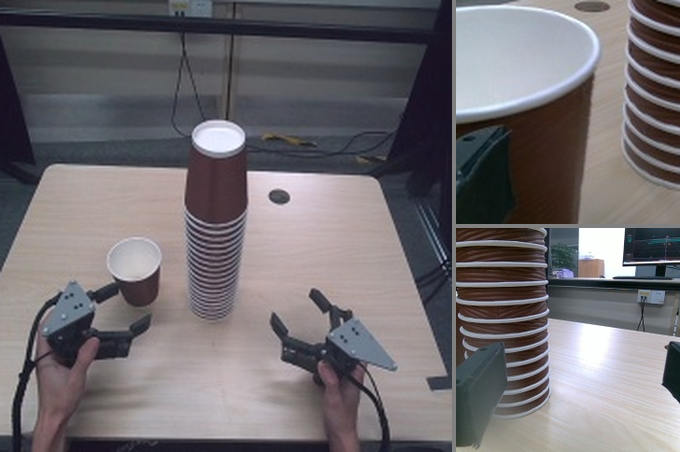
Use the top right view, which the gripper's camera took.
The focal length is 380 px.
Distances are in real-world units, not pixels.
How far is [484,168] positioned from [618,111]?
225mm

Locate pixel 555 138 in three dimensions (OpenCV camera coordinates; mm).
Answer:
(-4, 9, 131)

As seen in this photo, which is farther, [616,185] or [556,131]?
[616,185]

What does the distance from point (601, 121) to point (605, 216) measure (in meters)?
0.10

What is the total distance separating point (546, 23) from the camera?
173mm

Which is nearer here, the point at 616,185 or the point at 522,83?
the point at 522,83

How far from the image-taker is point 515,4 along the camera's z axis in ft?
1.75

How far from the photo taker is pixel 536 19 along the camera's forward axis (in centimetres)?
17.5

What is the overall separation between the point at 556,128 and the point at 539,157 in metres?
0.01

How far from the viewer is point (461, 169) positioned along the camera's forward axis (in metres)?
0.08

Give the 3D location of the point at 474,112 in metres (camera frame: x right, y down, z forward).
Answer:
(-0.024, 0.000, 0.103)

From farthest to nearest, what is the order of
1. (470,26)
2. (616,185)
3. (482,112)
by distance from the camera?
(616,185) > (470,26) > (482,112)

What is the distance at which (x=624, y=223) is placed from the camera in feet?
0.68

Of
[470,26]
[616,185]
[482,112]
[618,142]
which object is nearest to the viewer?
[482,112]

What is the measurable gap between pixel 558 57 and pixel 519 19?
27mm

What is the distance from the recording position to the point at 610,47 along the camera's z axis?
0.41m

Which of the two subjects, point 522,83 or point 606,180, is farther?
point 606,180

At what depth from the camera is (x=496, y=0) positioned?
5.187 ft

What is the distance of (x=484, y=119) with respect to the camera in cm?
10.3

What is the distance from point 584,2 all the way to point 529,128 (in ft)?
1.47

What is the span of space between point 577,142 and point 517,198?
3.0cm

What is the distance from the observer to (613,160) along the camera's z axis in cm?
25.0

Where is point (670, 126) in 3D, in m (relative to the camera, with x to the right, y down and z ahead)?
(0.057, 0.008, 0.203)
